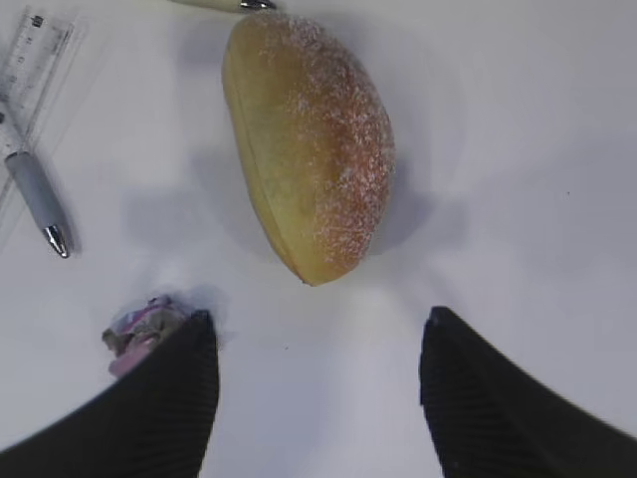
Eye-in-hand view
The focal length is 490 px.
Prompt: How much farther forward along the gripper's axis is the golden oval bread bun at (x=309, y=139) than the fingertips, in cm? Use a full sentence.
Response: The axial distance from the jaws to the golden oval bread bun at (x=309, y=139) is 6.9 cm.

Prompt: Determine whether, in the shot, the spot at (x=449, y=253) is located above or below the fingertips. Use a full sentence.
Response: In the shot, the spot at (x=449, y=253) is above the fingertips.

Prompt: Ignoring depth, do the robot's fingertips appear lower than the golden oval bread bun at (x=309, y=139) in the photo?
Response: Yes.

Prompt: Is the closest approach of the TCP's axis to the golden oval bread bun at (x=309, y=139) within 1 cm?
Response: No.

